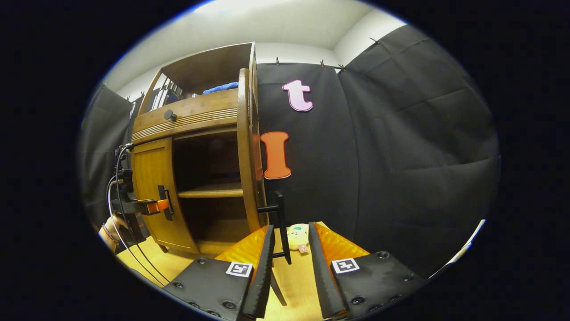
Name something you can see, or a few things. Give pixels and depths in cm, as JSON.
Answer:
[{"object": "small pale toy", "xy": [296, 235], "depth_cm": 64.9}, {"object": "yellow wooden table", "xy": [294, 272], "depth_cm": 42.9}]

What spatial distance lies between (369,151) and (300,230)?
727 mm

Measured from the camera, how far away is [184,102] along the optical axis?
398 millimetres

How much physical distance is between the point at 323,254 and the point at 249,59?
98.1 cm

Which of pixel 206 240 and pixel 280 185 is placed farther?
pixel 280 185

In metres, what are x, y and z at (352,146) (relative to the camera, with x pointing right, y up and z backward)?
(0.483, 0.139, -0.951)

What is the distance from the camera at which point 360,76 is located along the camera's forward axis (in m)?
0.807

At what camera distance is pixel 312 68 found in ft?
3.215

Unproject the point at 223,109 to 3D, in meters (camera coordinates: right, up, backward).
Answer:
(-0.208, 0.206, -0.414)

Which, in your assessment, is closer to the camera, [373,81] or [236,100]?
[236,100]

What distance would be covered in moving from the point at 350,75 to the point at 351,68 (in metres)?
0.082

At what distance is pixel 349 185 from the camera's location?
3.099 feet

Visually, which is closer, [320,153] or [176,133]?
[176,133]

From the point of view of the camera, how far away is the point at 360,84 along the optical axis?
0.830m

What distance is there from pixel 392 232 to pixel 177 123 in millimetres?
1284

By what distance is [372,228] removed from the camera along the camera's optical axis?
788 mm

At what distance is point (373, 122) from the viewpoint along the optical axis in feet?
2.606

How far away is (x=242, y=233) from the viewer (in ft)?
2.098
